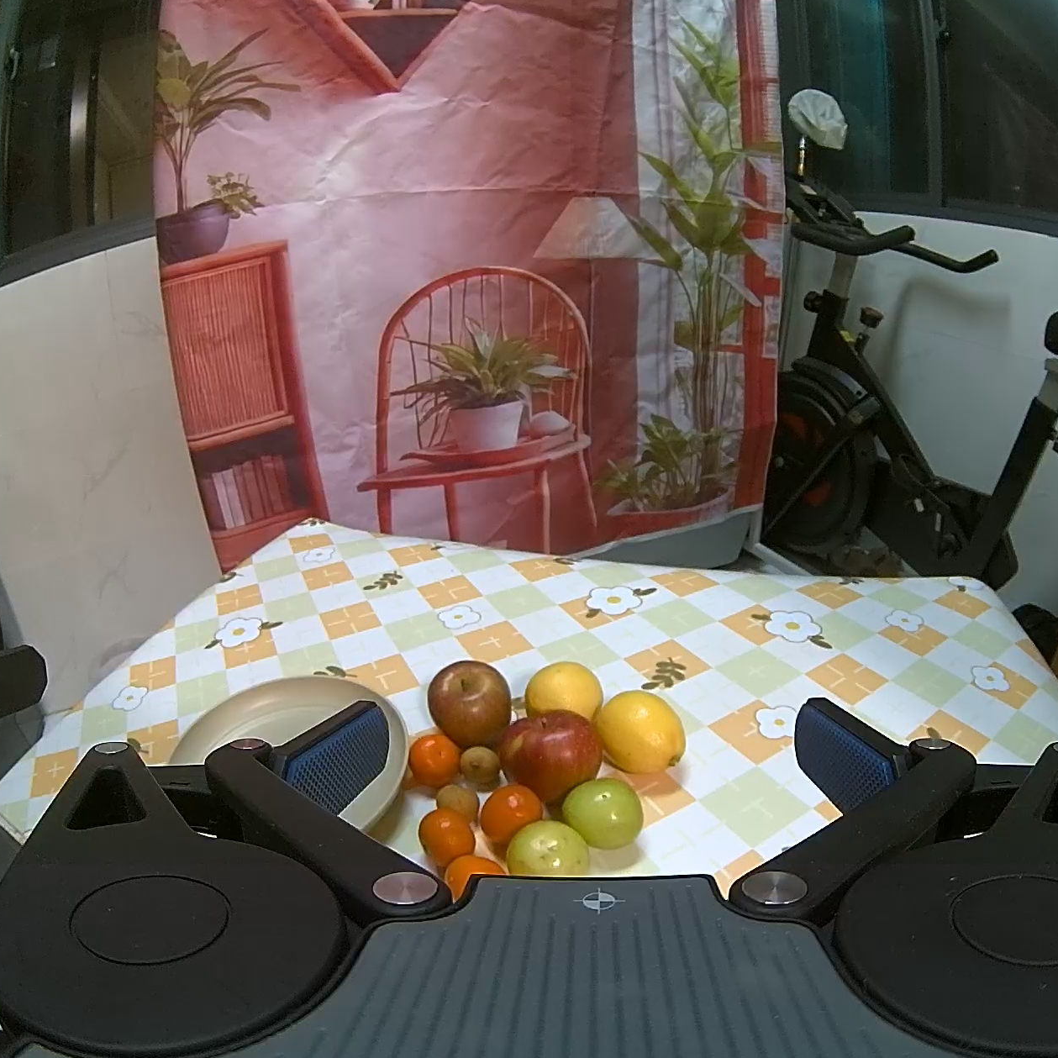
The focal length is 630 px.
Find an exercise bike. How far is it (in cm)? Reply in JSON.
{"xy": [846, 465], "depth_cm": 139.6}
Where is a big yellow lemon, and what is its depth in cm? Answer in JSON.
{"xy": [641, 730], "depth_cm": 40.4}
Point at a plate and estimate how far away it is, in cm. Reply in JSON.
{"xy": [272, 711], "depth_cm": 45.7}
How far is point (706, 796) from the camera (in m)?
0.402
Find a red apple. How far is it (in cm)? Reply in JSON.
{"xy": [552, 753], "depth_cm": 37.3}
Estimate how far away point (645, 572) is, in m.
0.684
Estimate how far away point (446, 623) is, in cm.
59.9
